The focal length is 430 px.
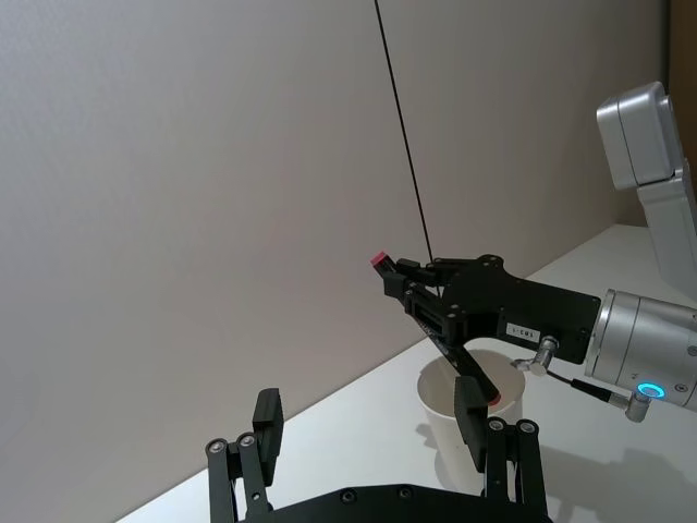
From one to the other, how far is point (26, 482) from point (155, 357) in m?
0.161

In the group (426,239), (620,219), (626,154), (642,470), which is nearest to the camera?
(626,154)

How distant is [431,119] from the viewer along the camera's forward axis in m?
0.558

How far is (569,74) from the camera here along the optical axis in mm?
653

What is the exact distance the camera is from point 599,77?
26.99 inches

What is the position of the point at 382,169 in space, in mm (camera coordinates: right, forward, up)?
(40, 540, 107)

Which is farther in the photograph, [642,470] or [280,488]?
[280,488]

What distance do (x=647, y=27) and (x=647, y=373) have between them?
0.730 meters

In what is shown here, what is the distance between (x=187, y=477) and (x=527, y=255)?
58.6 centimetres

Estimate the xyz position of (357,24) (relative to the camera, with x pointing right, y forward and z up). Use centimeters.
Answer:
(0.8, 48.4, 26.1)

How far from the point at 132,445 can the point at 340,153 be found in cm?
40.0

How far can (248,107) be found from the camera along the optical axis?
1.467 ft

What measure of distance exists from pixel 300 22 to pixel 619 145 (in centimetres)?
36.8

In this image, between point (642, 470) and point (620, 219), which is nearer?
point (642, 470)

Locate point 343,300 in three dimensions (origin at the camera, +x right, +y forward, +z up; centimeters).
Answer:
(-0.9, 55.4, -5.8)

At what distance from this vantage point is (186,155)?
42.7cm

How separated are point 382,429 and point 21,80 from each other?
0.486 meters

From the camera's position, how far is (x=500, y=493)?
0.425ft

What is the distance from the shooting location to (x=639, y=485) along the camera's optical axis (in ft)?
1.194

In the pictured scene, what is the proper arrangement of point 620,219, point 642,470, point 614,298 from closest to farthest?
point 614,298 → point 642,470 → point 620,219

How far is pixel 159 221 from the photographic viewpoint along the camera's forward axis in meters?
0.429

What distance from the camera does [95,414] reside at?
1.433ft

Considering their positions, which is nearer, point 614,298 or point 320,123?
point 614,298
